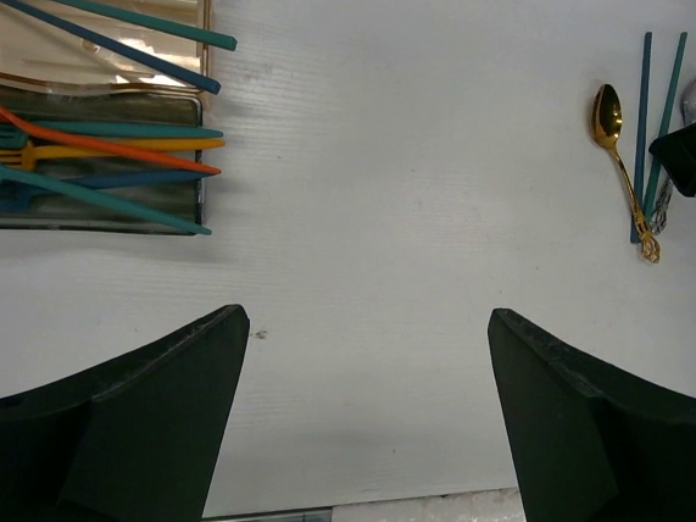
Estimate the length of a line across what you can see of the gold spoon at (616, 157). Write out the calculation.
Physical size ≈ 15.4 cm
Edge pixels: (598, 92), (645, 259)
Size in the image = √((645 − 598)² + (259 − 92)²) = 173 px
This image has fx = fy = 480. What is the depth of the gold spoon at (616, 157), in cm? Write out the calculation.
Depth = focal length × physical size ÷ size in the image = 480 × 15.4 ÷ 173 = 42.7 cm
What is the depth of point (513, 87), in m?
0.388
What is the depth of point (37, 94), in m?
0.269
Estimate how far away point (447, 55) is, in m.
0.372
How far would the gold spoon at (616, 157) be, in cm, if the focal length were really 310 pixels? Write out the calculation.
Depth = focal length × physical size ÷ size in the image = 310 × 15.4 ÷ 173 = 27.6 cm
